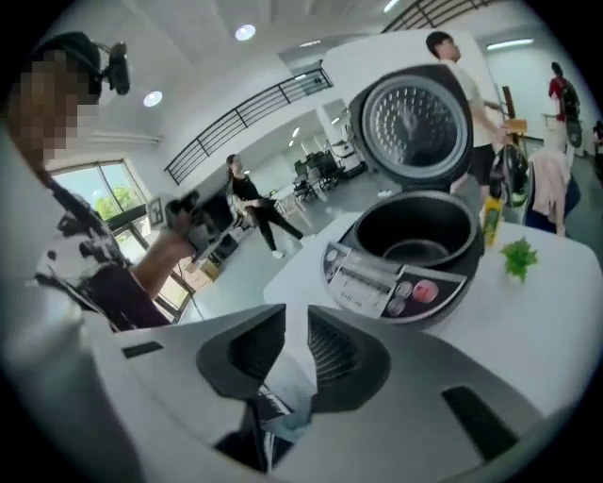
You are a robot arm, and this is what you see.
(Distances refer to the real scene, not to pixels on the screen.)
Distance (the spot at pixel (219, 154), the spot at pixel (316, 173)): 10.0 feet
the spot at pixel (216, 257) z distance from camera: 13.1 feet
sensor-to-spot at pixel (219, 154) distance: 12.0 feet
